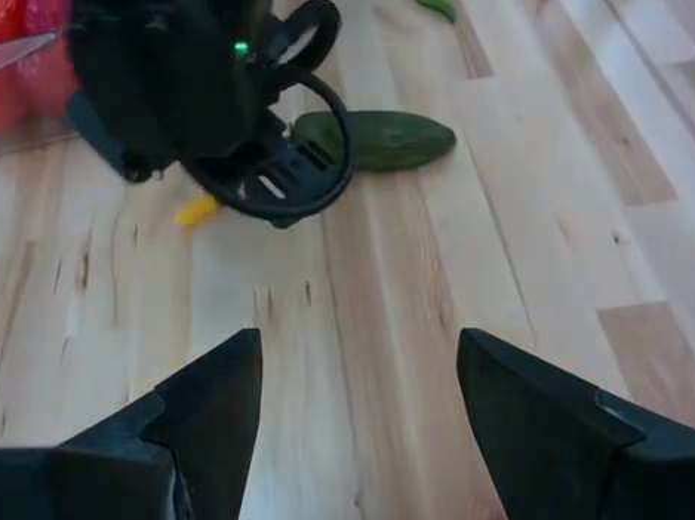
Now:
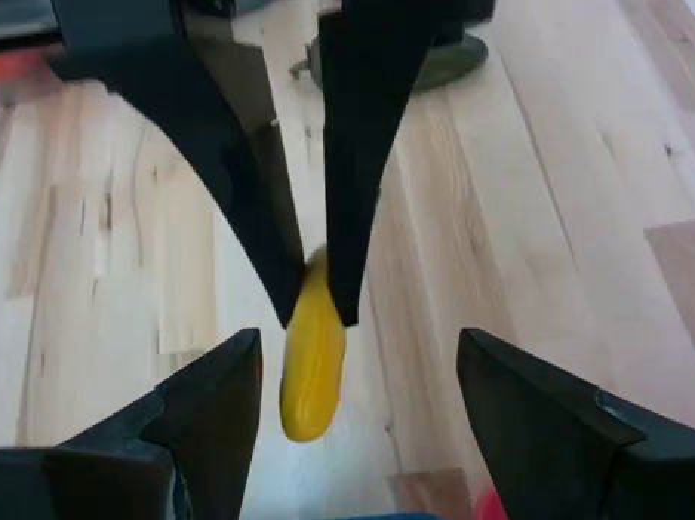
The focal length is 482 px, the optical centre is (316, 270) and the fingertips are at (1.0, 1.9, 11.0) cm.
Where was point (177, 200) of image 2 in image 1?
[154, 262]
